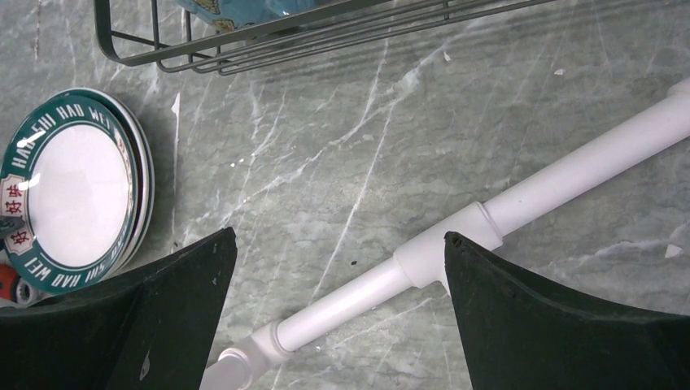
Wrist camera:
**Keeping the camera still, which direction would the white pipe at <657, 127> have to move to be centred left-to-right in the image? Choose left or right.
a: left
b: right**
a

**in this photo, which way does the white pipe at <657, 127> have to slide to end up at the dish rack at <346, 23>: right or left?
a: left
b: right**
a

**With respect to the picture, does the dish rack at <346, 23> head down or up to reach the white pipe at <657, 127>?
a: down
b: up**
a

